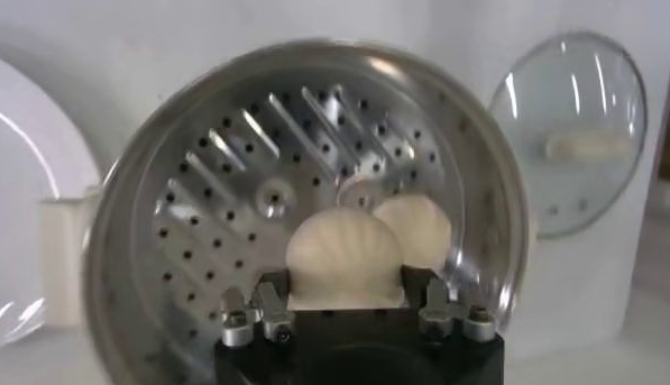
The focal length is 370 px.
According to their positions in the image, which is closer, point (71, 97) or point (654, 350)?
point (71, 97)

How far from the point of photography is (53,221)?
0.718ft

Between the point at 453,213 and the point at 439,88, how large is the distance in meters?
0.13

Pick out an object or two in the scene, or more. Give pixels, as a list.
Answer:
- lid (571, 130)
- cream-white baozi (343, 254)

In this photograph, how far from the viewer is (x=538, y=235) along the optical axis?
0.55m

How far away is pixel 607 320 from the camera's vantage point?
2.031 feet

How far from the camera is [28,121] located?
354mm

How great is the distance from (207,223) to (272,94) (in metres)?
0.11

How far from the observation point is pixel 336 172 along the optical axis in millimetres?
302

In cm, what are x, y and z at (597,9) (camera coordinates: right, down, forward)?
(36.3, -25.2, 50.5)

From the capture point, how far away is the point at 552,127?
1.702 ft

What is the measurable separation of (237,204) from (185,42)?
20.8 cm

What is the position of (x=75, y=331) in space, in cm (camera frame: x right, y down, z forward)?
(-30.1, 16.1, 42.4)

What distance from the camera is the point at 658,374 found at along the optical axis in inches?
21.83

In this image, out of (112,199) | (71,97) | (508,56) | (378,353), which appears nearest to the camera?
(378,353)

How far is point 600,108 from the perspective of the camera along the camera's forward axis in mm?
535

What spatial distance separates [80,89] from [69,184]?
97mm
